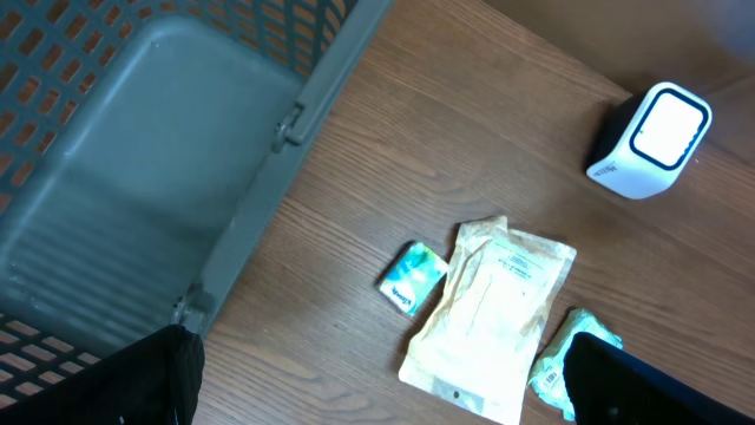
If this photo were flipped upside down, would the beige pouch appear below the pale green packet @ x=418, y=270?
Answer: no
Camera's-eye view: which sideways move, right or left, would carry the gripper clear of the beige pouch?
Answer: left
